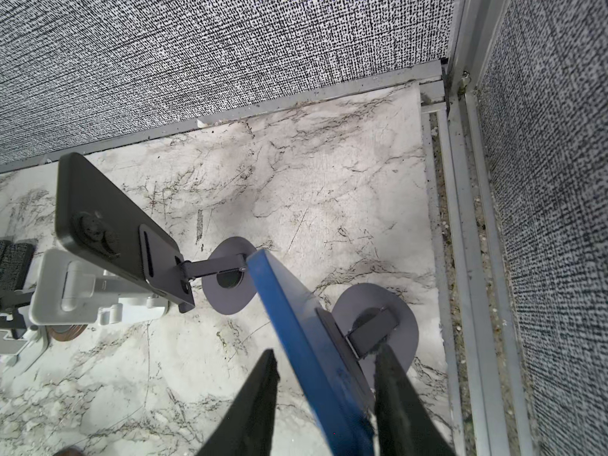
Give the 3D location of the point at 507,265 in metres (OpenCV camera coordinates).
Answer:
(0.210, 0.035, 0.254)

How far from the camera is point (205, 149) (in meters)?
0.388

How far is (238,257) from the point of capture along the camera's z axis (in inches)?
11.94

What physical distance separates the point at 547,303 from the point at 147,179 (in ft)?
1.673

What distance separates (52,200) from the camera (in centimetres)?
50.2

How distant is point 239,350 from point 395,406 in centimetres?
25.9

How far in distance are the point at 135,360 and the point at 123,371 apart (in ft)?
0.066

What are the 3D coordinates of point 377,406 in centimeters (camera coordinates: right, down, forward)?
(2.1, 4.8, 7.4)

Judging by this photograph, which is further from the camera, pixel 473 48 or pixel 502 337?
pixel 473 48

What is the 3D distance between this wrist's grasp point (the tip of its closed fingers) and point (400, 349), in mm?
167

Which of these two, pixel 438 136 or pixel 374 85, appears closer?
pixel 438 136

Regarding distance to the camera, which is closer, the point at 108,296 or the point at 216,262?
the point at 216,262

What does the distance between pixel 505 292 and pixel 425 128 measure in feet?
0.590

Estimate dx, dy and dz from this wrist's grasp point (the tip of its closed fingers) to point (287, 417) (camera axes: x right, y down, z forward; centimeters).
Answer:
(-1.9, 12.4, 16.0)

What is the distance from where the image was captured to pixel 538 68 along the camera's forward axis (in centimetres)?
17.7

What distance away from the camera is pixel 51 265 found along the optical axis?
0.250 m

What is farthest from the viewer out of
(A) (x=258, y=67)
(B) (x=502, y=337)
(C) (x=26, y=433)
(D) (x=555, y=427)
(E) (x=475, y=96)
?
(C) (x=26, y=433)

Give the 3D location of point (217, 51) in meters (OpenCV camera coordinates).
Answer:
(-0.112, -0.217, 0.333)

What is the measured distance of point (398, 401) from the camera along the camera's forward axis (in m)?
0.065

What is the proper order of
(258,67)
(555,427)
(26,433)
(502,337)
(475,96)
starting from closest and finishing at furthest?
(555,427) → (502,337) → (475,96) → (258,67) → (26,433)

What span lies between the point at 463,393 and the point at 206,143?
41.7cm

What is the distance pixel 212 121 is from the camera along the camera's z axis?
0.414m

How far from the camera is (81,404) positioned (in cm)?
35.3

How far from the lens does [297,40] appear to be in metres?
0.306

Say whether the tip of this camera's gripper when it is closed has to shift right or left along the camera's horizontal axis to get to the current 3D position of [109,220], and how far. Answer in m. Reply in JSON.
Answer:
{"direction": "left", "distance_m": 0.137}

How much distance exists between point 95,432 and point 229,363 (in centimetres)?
20.1

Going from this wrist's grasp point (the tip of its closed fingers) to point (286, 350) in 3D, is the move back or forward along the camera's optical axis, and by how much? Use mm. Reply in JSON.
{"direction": "back", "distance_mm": 20}
